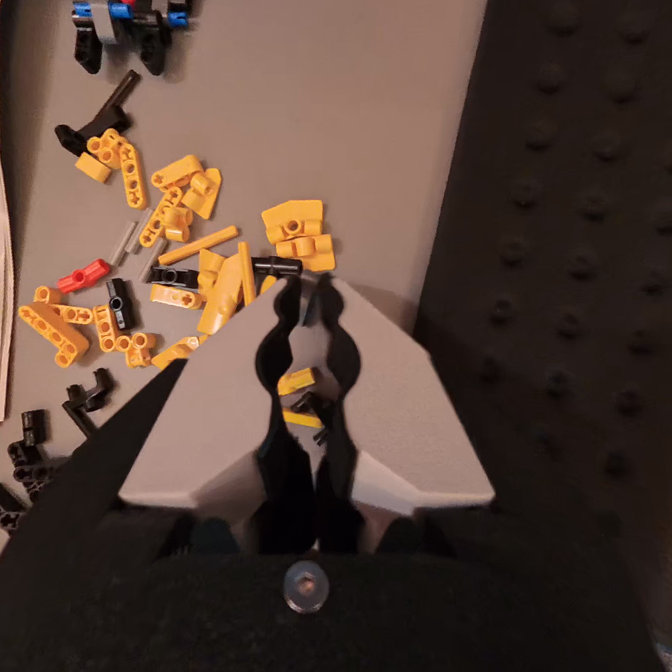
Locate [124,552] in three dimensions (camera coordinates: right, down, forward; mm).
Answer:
(-32, 33, 56)

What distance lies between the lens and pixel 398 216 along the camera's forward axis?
0.538 ft

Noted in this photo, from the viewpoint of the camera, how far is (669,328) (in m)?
0.136

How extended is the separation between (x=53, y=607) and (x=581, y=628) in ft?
0.231

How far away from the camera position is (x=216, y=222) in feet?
0.557

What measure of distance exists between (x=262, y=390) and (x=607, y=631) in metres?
0.067

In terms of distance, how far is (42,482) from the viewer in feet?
0.546

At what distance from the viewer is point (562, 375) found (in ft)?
0.454

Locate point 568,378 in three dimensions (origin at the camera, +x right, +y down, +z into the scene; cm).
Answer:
(8.0, 1.4, 13.8)

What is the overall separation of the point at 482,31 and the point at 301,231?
11.1 cm

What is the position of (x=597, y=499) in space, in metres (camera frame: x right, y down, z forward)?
(0.088, 0.055, 0.137)

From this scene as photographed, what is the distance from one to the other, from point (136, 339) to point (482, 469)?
0.152 meters

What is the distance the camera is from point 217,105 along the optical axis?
170 millimetres

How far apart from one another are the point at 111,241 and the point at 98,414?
3.31 inches

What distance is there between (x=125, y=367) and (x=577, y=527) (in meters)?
0.178

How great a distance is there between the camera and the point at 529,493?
6.9cm

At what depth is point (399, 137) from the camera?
0.538ft

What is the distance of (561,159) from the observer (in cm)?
13.9
